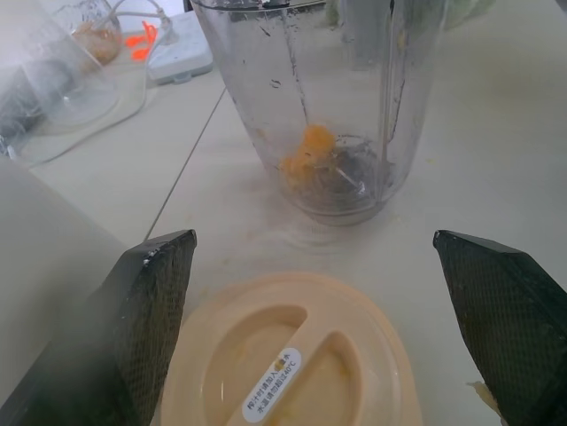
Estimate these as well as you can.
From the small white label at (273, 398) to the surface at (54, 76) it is 46.6 centimetres.
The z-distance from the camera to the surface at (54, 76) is 43.0 centimetres.
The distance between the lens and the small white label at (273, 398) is 16.1 centimetres.
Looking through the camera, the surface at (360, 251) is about 23.4 centimetres away.
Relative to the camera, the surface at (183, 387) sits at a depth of 17.6 centimetres.
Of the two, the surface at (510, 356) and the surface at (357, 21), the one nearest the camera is the surface at (510, 356).
